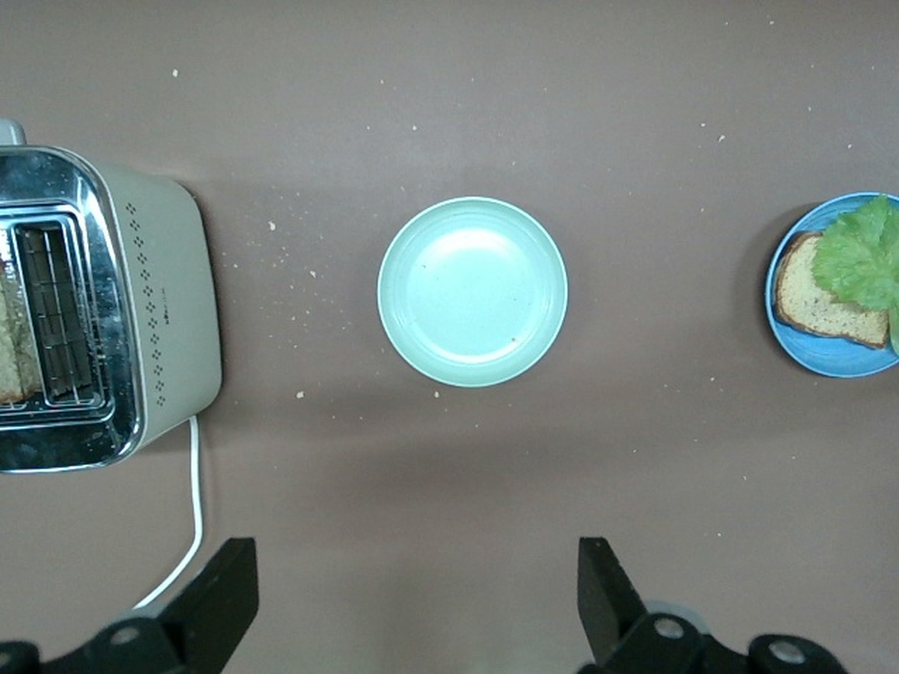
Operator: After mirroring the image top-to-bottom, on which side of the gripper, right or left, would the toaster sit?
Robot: Left
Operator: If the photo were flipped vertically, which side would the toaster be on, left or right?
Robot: Left
